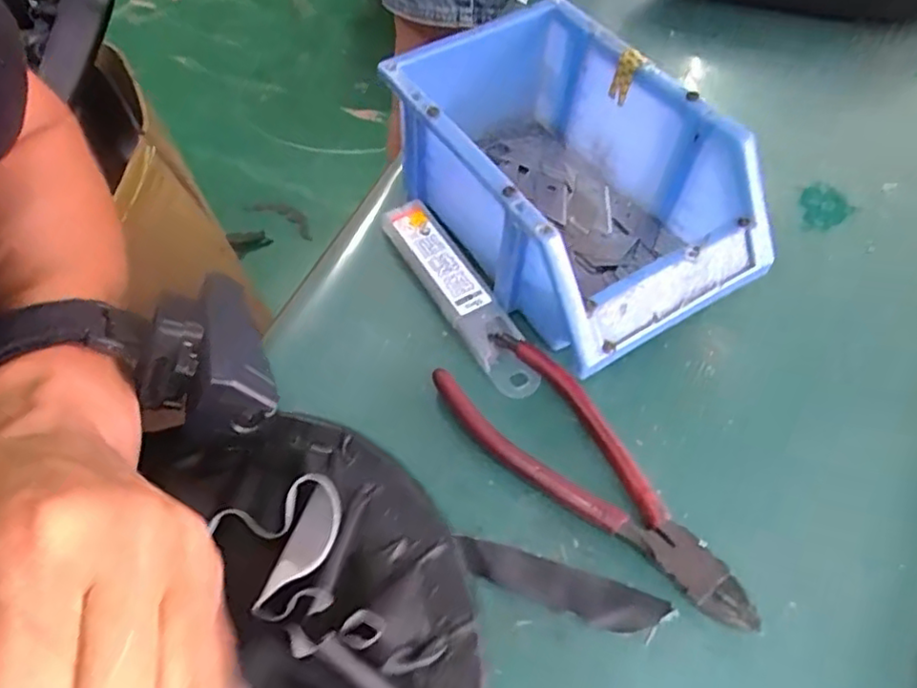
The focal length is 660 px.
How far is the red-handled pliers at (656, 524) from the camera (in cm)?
28.4
